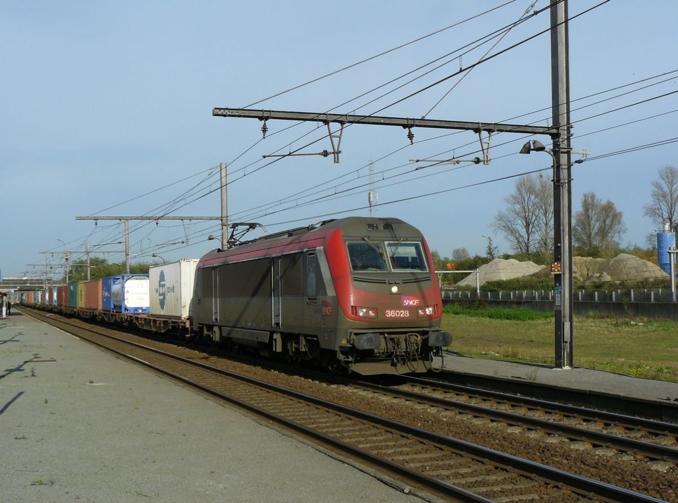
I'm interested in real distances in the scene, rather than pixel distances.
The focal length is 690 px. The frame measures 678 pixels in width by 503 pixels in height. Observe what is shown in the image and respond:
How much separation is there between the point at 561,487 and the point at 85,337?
29733mm

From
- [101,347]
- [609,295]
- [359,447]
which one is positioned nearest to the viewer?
[359,447]

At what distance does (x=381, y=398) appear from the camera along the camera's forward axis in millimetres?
13266

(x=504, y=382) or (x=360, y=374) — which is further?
(x=360, y=374)

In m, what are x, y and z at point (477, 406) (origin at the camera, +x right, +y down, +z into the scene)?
(2.29, 2.57, 11.46)

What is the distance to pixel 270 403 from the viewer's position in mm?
12797

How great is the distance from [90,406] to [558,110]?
39.3 feet

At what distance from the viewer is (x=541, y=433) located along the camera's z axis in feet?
31.9

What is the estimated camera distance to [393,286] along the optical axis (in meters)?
14.5

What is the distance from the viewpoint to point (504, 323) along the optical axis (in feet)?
152

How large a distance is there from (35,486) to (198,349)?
62.4 feet

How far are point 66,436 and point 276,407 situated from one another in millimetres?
3821

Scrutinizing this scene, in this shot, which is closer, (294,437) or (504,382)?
(294,437)

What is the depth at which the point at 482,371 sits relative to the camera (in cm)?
1608

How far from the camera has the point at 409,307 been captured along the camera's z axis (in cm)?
1459

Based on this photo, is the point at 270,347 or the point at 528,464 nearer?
the point at 528,464

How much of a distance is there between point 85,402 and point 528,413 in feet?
26.1

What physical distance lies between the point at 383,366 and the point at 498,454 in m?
6.69

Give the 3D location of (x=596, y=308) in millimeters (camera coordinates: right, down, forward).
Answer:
(18060, 3976, 48469)

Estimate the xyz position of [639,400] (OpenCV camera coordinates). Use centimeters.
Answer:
(479, 238, 1105)

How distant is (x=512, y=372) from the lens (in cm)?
1571

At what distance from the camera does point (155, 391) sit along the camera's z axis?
14.2 metres

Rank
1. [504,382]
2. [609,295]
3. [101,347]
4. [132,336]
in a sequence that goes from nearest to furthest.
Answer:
1. [504,382]
2. [101,347]
3. [132,336]
4. [609,295]
